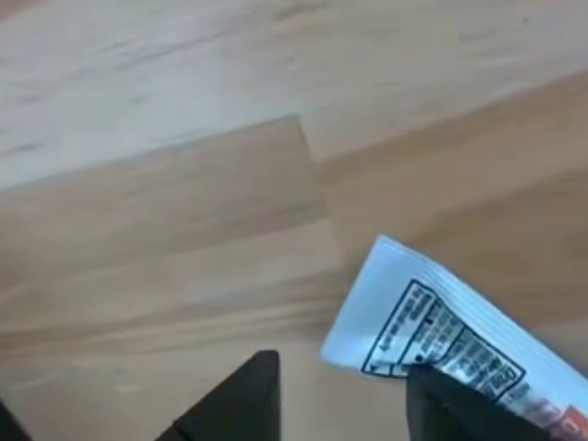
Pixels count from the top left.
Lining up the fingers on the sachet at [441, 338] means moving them 1.7 cm right and 1.1 cm up.
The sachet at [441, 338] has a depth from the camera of 10.5 cm.
